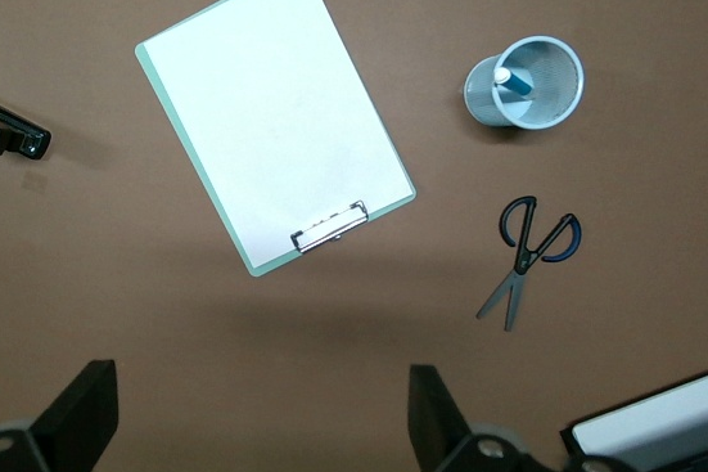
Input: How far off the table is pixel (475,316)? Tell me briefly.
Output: Pixel (475,316) is 0.000m above the table.
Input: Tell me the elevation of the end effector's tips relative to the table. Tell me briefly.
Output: To bring its tips level with the table, the hand must descend 0.433m.
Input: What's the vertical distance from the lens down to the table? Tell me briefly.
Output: The camera is 0.591m above the table.
